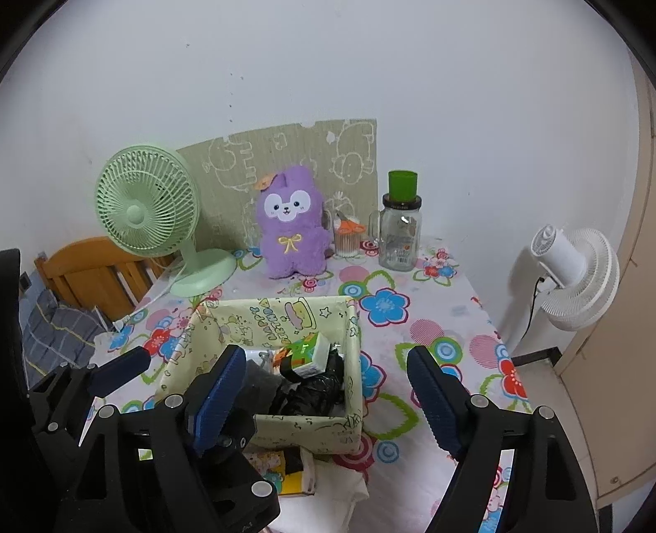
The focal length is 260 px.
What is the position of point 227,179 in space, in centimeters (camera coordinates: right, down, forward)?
(-23.0, -20.4, 53.4)

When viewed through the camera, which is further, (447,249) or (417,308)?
(447,249)

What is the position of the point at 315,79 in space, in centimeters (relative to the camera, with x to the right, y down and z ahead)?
(-2.3, -38.0, 41.7)

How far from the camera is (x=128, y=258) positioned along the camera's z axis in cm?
60.1

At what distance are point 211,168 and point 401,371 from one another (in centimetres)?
55.9

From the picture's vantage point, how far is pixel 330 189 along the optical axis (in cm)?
55.1

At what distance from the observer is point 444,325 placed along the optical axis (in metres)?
0.36

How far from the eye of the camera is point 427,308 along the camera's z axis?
0.40m

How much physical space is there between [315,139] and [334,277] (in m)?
0.29

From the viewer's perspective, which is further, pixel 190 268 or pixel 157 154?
pixel 190 268

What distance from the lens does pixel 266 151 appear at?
1.649 ft

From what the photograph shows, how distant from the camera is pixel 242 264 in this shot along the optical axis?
56.4 cm

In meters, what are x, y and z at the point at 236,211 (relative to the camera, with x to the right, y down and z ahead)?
(-0.220, -0.135, 0.579)

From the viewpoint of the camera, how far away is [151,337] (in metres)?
0.38

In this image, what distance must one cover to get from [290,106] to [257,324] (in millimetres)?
429

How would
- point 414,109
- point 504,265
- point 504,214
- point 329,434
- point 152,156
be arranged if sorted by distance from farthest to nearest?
point 504,265 > point 504,214 > point 414,109 > point 152,156 > point 329,434

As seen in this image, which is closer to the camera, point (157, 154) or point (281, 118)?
point (157, 154)

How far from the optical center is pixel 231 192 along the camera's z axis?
0.55 meters

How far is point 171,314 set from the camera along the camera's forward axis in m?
0.43

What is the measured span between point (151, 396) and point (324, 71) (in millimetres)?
654

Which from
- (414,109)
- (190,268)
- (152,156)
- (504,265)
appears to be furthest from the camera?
(504,265)

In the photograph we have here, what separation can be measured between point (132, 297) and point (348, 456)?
90.1cm

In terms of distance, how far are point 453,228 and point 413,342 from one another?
37.3cm
